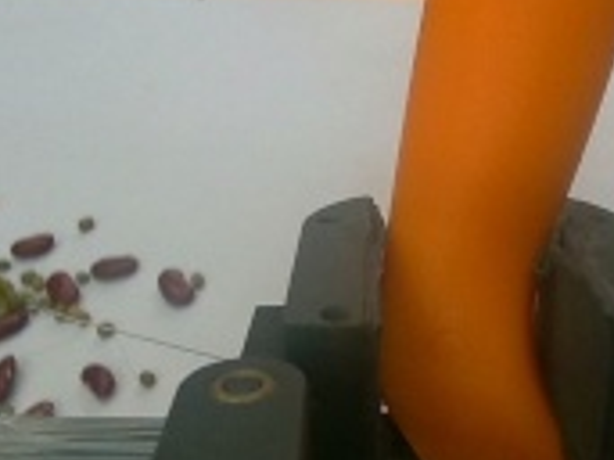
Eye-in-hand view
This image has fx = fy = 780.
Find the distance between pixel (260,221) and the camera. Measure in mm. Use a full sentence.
The camera is separated from pixel (260,221) by 270 millimetres.
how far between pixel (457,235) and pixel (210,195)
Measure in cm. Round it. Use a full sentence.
Pixel (210,195) lies at a distance from pixel (457,235) of about 21 centimetres.
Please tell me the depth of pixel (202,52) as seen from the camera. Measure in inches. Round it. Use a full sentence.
From the viewpoint of this photo, pixel (202,52) is 15 inches away.
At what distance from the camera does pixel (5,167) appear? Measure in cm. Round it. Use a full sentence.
Measured from the camera, pixel (5,167) is 33 centimetres away.
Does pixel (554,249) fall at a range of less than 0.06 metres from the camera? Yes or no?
No.
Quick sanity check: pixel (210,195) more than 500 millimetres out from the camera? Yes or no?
No.
